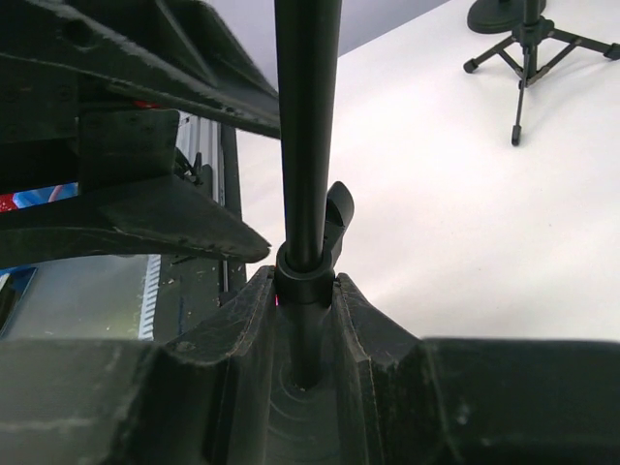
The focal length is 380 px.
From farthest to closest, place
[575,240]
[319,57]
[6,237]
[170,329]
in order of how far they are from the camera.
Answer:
1. [170,329]
2. [575,240]
3. [6,237]
4. [319,57]

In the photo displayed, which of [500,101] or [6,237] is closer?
[6,237]

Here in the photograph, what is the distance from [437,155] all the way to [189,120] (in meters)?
0.56

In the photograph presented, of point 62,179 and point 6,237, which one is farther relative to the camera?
point 62,179

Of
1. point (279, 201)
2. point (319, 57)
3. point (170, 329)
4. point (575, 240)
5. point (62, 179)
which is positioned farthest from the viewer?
point (279, 201)

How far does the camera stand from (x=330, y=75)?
75 millimetres

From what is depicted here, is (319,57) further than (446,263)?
No

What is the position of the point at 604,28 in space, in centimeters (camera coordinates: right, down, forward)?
(37.9, -26.4, 48.8)

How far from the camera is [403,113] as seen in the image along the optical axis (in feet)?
1.81

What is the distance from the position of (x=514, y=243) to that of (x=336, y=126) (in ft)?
1.08

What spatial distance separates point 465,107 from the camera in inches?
19.99

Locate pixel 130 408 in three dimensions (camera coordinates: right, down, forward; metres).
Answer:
(-0.018, 0.017, 0.036)

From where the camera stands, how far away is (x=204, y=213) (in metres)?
0.19

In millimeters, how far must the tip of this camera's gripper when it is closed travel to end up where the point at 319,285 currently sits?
24

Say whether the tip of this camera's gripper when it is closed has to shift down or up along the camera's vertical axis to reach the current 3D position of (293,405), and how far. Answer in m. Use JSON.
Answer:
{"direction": "down", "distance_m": 0.083}

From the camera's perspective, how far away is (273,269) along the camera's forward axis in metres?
0.15

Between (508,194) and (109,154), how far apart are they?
384mm

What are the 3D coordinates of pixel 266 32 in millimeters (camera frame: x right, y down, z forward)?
(-86, -384, 725)

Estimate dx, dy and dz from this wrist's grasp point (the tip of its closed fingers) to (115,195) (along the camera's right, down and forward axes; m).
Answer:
(-0.089, -0.035, 0.028)

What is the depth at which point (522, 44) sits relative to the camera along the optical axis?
42.6 centimetres

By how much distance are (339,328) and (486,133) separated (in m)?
0.44

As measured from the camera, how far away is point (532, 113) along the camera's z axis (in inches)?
17.96

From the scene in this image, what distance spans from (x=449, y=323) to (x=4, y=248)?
1.094ft

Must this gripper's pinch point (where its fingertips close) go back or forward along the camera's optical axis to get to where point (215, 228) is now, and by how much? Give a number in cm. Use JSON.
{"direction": "forward", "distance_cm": 3.1}

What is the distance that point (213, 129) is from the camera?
29.53 inches

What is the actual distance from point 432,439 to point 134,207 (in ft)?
0.55

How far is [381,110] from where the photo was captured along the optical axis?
57.6 cm
